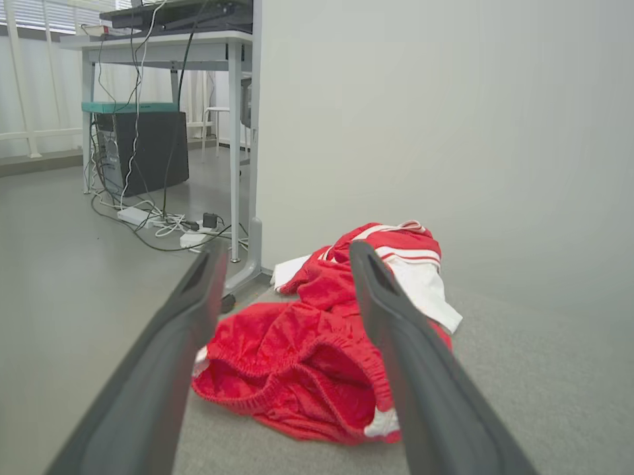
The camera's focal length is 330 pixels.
<question>Which is closest to the camera between the spot at (380, 68) and the spot at (149, 252)?</question>
<answer>the spot at (380, 68)</answer>
<question>Camera distance of the spot at (43, 398)?</question>
<answer>approximately 0.687 m</answer>
<question>The spot at (74, 89) is further than the spot at (588, 421) by how much?</question>
<answer>approximately 1.830 m</answer>
<question>Which of these is closer to the viewer: the spot at (306, 408) or the spot at (50, 232)?</question>
<answer>the spot at (306, 408)</answer>
<question>Distance from the spot at (380, 68) to the spot at (306, 408)?</question>
<answer>approximately 0.695 m</answer>
